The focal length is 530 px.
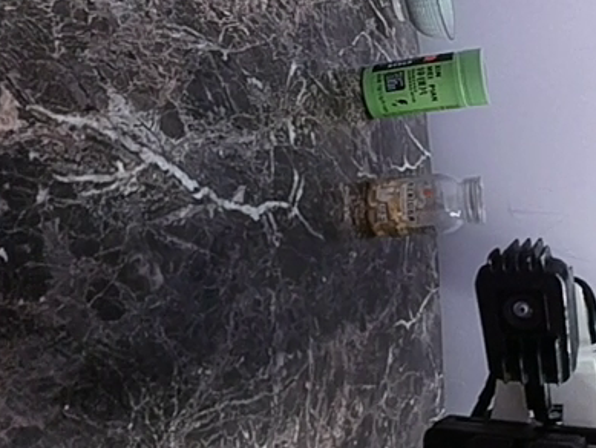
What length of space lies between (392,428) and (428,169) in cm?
33.5

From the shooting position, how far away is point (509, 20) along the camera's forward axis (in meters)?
0.694

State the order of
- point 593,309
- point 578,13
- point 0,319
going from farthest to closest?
point 578,13 → point 593,309 → point 0,319

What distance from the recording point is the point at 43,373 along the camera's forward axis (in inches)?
6.10

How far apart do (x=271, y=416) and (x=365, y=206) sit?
8.29 inches

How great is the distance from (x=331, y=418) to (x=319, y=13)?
0.296m

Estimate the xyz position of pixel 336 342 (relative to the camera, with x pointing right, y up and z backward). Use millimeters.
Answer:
(27, -83, -363)

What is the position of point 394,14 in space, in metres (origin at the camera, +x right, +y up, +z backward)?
(0.110, 0.245, -0.575)

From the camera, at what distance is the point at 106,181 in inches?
7.45

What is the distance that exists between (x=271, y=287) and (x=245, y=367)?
0.049 m

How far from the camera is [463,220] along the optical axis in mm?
410

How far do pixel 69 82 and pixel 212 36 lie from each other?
100 millimetres

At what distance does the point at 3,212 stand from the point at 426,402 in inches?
21.15

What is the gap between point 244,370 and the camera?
260mm

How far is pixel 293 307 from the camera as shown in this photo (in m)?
0.312

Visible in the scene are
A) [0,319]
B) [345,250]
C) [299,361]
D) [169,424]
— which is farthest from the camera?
[345,250]

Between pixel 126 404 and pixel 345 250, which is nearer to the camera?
pixel 126 404

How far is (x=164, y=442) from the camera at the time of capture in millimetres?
202

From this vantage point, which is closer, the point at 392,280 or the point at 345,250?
the point at 345,250

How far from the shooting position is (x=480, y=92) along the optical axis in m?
0.409

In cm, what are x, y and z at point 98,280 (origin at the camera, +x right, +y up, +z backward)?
(-7.3, -2.0, -18.2)

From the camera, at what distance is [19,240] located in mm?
152

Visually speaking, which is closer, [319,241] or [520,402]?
[520,402]
